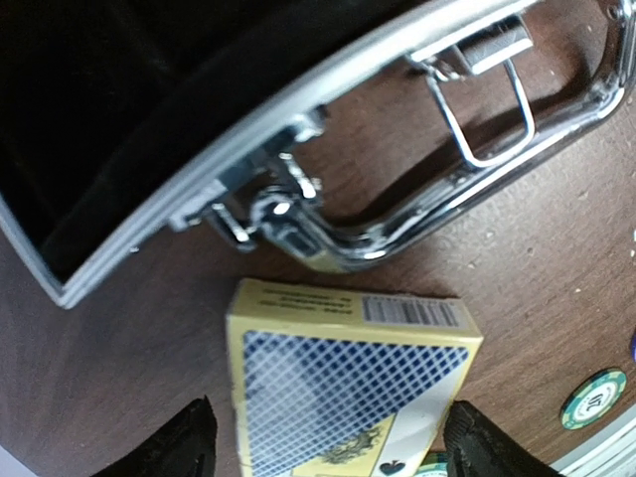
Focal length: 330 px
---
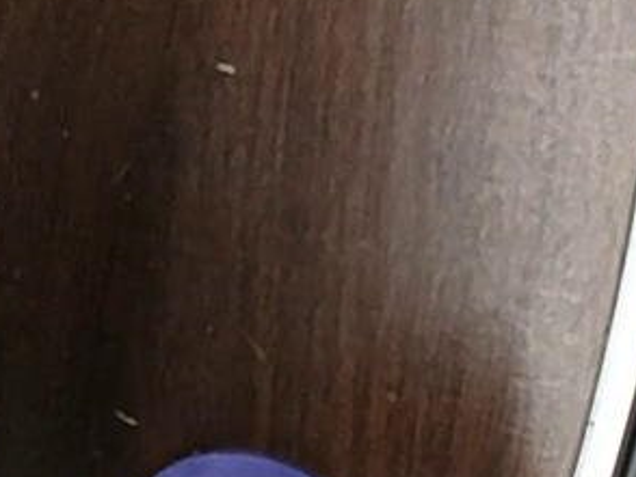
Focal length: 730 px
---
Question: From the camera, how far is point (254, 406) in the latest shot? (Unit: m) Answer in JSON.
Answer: {"answer_m": 0.125}

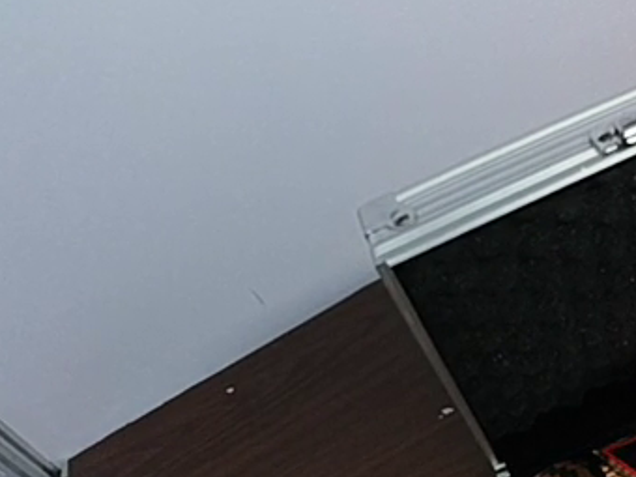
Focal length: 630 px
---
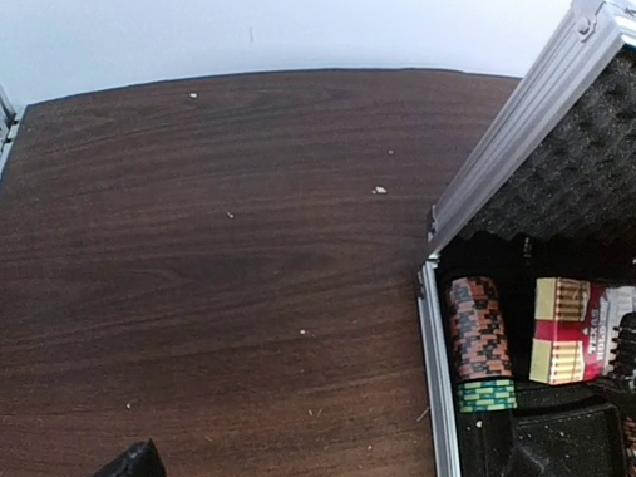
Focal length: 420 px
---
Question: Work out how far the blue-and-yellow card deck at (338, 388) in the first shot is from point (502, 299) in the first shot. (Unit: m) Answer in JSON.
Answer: {"answer_m": 0.058}

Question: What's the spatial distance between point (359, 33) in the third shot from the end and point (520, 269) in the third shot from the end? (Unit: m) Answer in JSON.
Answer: {"answer_m": 0.048}

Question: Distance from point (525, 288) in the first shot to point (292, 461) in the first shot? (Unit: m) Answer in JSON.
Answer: {"answer_m": 0.096}

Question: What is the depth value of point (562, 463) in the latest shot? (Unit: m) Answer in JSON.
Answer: {"answer_m": 0.238}

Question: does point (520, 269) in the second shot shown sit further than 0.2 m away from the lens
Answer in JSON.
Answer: {"answer": false}

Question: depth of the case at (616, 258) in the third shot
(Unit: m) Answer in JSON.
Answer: {"answer_m": 0.246}

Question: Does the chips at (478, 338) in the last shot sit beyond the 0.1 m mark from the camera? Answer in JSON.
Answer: {"answer": true}

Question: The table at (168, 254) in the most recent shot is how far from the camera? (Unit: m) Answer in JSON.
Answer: {"answer_m": 0.308}

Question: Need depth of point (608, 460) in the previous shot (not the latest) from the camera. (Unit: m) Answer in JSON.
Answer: {"answer_m": 0.314}

